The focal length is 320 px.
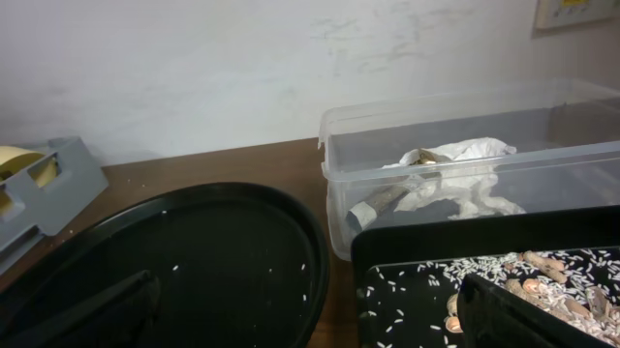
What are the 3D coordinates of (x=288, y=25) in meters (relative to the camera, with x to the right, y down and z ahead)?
(-0.033, -0.251, 0.531)

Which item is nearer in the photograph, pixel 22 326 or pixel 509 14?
pixel 22 326

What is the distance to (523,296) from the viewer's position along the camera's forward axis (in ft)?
0.831

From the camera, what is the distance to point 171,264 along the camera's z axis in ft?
1.203

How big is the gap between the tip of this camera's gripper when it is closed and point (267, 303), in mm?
224

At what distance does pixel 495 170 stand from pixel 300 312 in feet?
0.687

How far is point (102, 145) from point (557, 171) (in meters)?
0.765

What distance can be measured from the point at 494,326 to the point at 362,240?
22.6cm

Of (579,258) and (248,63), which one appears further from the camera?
(248,63)

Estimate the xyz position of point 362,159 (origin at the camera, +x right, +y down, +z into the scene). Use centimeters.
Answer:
(8.2, -2.2, 46.9)

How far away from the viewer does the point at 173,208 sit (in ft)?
1.550

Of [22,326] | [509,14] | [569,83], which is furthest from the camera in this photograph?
[509,14]

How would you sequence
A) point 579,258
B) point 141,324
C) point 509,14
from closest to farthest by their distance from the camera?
point 141,324, point 579,258, point 509,14

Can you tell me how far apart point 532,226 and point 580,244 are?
49mm

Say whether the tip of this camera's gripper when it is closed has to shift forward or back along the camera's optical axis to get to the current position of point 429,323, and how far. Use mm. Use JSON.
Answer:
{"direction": "forward", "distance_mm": 158}

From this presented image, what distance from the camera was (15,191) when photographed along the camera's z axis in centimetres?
42.4

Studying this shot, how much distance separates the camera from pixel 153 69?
0.579 m

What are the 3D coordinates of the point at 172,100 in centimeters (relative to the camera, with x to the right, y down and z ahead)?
(-26.1, -14.3, 60.7)

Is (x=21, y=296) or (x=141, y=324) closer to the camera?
(x=141, y=324)

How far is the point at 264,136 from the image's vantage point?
63.6cm

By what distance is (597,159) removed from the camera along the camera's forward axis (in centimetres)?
25.3

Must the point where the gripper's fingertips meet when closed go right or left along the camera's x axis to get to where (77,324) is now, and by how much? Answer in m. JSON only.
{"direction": "left", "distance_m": 0.046}

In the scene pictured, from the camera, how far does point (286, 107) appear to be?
60.3cm

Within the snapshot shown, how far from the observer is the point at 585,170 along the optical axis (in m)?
0.263

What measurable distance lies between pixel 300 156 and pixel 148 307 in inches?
19.11

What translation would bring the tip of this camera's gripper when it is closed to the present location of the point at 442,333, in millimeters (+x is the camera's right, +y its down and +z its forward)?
(106, 90, 149)

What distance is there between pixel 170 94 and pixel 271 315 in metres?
0.484
